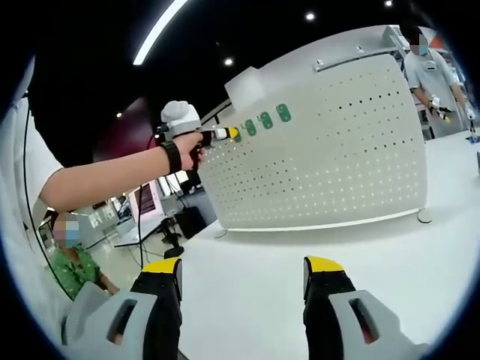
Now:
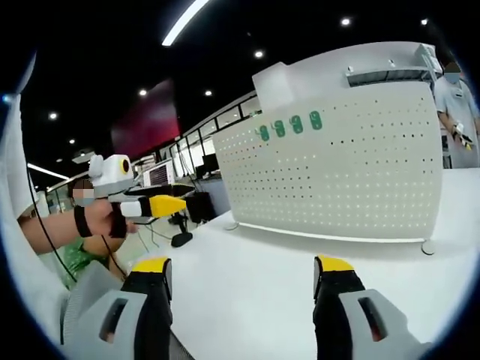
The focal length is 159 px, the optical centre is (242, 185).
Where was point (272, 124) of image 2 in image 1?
[243, 125]
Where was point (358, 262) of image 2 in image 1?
[353, 245]
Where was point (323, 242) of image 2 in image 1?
[314, 233]
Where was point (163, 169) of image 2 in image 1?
[147, 188]
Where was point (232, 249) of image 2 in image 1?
[224, 255]
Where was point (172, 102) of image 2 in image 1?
[148, 120]
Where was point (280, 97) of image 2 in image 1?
[254, 101]
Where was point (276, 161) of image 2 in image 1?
[253, 160]
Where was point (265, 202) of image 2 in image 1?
[248, 204]
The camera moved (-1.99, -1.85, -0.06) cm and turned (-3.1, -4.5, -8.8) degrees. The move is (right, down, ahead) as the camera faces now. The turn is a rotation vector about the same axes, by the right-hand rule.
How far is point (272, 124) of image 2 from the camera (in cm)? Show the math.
Same point in image 1: (243, 125)
Lens distortion: small
Without the rotation = (243, 125) rotated by (3.1, 4.5, 8.8) degrees = (266, 116)
Parallax in y = 116 - 124 = -8 px, too small to triangulate
Depth: about 40.0 cm
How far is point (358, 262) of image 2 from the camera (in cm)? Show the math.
Same point in image 1: (353, 245)
Lens distortion: too large to triangulate
Depth: about 25.2 cm
